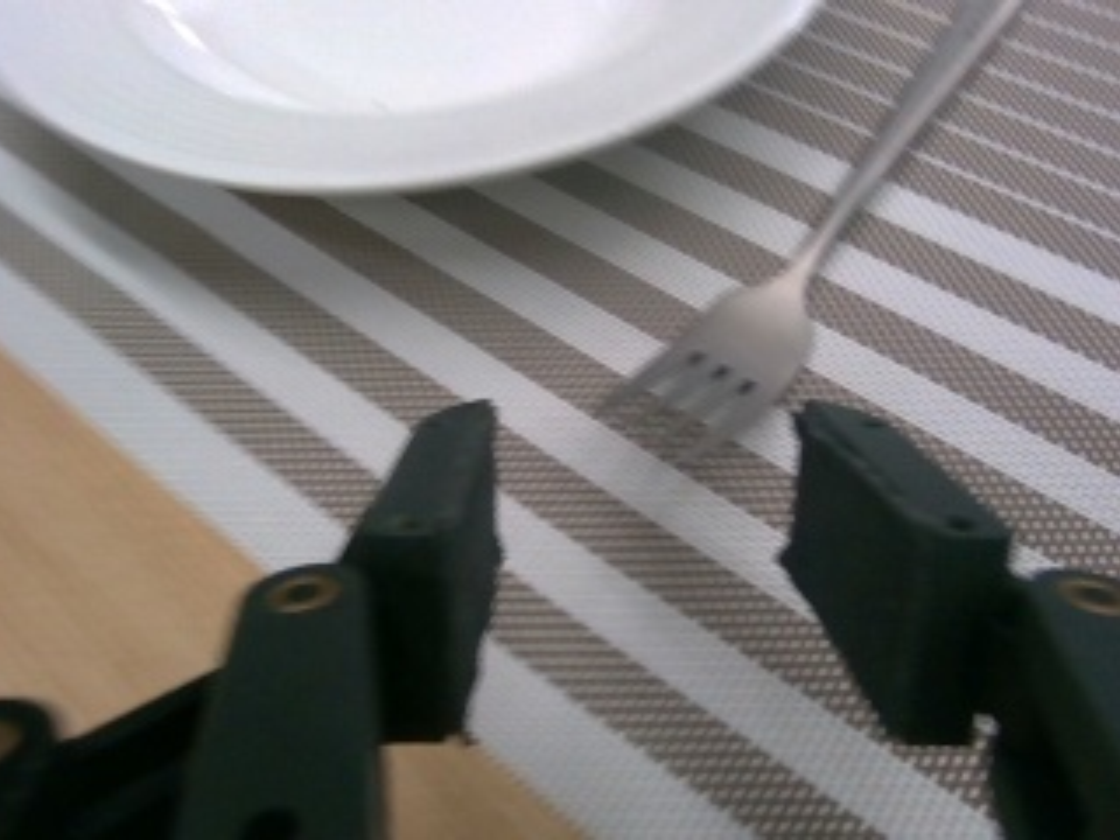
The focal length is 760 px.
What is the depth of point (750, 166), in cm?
18.2
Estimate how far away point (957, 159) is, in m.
0.180
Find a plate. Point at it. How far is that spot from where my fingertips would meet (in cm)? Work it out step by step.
Where the fingertips would meet: at (640, 463), depth ≈ 11.2 cm
Plate: at (145, 89), depth ≈ 15.9 cm
Ahead = object depth − fingertip depth = 15.9 − 11.2 = 4.7 cm
Right of the fingertips ≈ -10.0 cm
Down from the fingertips ≈ -7.6 cm
Straight-line distance = √(ahead² + right² + down²) = √(4.7² + (-10.0)² + (-7.6)²) = 13.4 cm
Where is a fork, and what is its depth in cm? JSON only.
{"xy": [719, 376], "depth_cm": 15.2}
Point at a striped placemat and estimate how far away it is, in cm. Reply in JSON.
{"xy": [1069, 309], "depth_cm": 15.9}
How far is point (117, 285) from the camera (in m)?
0.172
